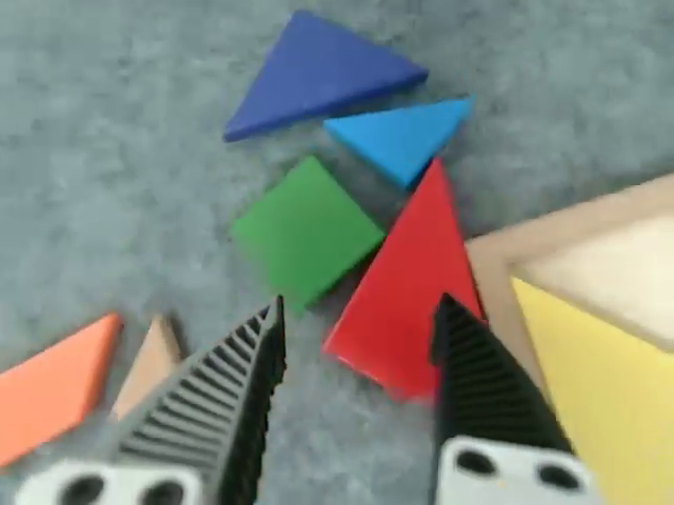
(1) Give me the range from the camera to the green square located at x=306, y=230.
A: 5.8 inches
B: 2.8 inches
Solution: A: 5.8 inches
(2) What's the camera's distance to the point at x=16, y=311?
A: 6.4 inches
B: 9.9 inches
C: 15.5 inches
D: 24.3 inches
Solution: A: 6.4 inches
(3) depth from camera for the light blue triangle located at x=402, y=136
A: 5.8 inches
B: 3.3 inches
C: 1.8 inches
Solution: A: 5.8 inches
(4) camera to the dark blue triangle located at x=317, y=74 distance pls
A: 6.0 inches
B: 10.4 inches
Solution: A: 6.0 inches
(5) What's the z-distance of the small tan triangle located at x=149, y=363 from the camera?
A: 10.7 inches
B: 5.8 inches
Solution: B: 5.8 inches
